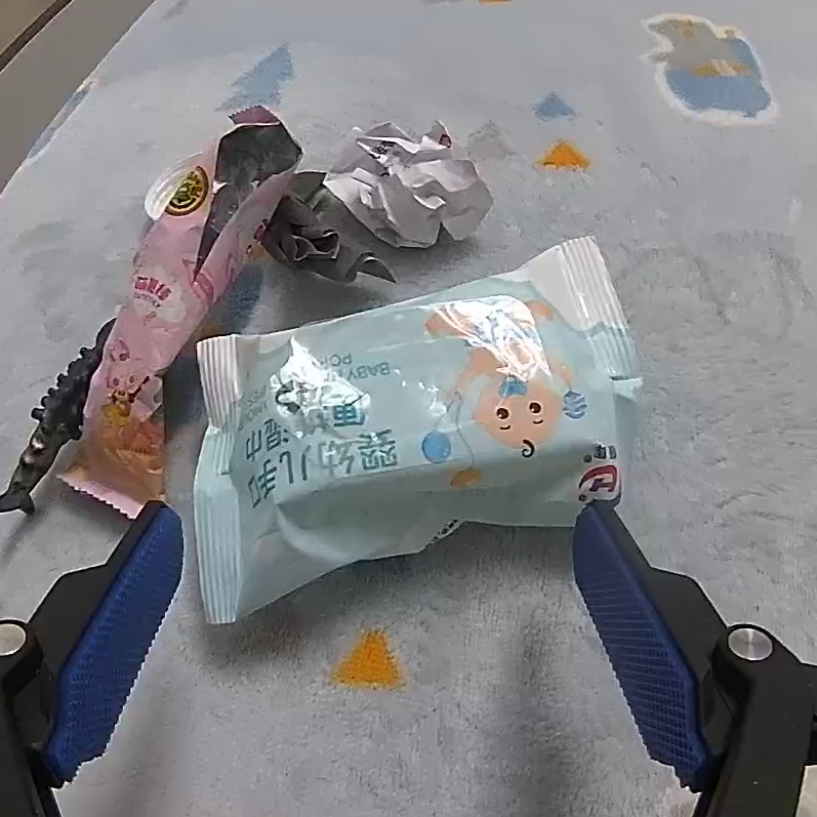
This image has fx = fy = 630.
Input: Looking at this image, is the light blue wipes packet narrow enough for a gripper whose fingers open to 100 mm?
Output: Yes
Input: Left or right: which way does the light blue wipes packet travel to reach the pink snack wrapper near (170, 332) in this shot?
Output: left
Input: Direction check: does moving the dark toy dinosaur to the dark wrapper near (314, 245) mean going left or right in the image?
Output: right
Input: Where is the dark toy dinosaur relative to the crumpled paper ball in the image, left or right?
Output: left
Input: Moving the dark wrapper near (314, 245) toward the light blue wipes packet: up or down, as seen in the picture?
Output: down
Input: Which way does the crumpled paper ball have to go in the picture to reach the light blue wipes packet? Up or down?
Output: down
